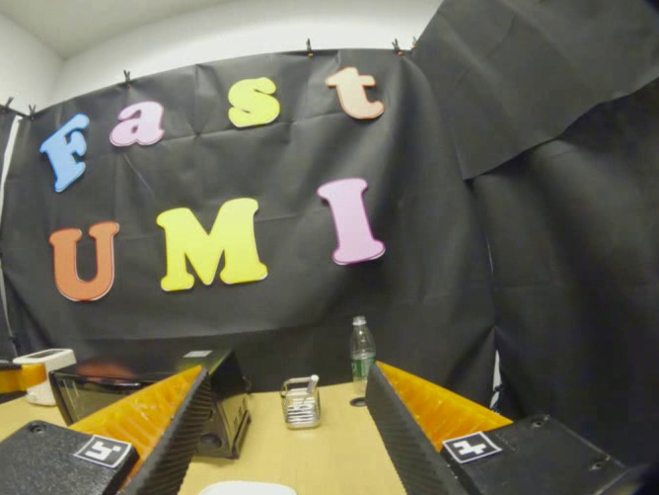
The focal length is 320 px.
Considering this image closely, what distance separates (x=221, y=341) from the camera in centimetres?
89.0

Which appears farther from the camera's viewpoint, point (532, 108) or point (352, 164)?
point (352, 164)

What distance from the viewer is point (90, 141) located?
3.104 ft

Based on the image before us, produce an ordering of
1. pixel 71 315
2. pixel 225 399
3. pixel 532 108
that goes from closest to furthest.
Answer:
pixel 225 399, pixel 532 108, pixel 71 315

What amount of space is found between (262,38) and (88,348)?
1819mm

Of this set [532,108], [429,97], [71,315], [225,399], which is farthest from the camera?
[429,97]

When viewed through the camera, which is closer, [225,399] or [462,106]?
[225,399]

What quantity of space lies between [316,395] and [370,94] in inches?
45.31

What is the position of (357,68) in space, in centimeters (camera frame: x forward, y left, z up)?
(112.1, -14.5, 83.6)

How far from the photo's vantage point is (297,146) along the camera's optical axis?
1042 mm

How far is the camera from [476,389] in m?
0.894

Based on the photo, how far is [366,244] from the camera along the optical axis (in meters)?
0.976

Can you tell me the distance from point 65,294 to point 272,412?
0.855 meters

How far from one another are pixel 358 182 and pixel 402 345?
1.977ft

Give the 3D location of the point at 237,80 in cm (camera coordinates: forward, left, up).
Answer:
(107.7, 34.8, 77.0)

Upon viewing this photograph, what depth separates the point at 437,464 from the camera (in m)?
0.067

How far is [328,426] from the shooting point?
0.553m

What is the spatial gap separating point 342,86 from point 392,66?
26.8cm

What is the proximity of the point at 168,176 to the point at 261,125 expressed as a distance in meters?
0.396

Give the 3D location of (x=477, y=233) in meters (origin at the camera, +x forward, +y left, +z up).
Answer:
(0.976, -0.499, 0.051)

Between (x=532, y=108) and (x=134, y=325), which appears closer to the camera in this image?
(x=532, y=108)

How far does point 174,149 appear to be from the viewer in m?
1.007

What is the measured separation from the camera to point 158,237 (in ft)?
3.108
